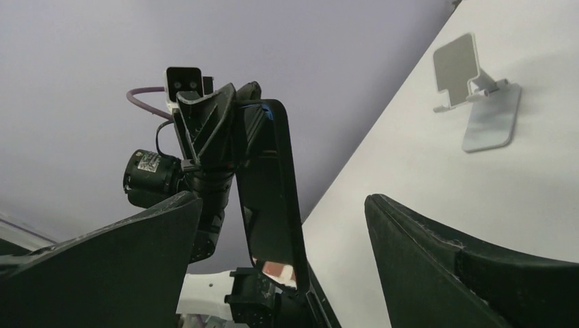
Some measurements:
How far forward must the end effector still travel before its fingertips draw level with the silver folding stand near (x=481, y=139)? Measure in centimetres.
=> 21.6
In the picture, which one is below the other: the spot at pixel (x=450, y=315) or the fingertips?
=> the spot at pixel (x=450, y=315)
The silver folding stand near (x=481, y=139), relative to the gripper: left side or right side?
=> right
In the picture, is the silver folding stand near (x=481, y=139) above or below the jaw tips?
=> above
